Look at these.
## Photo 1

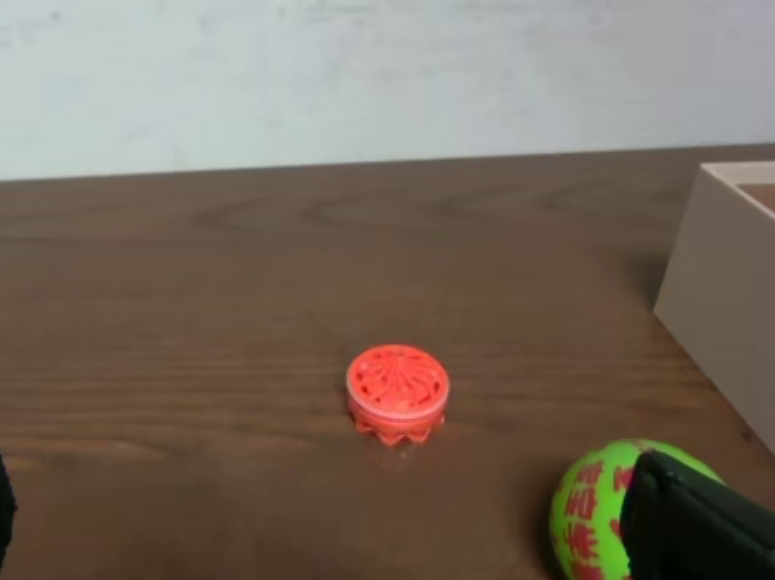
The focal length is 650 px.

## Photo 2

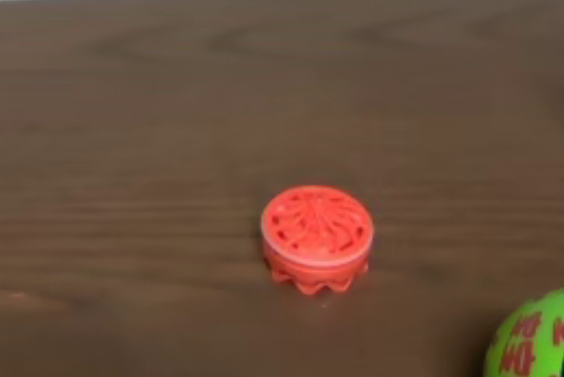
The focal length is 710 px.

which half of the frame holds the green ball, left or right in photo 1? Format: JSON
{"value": "right"}

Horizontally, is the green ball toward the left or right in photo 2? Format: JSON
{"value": "right"}

